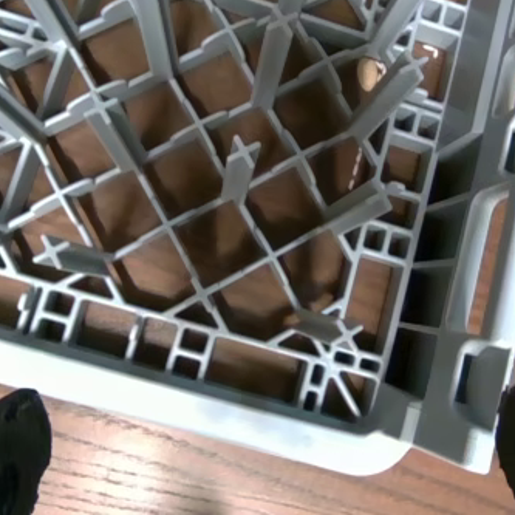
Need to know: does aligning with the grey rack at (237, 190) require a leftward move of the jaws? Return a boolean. true
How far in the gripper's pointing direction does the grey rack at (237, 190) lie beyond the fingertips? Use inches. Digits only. 6.2
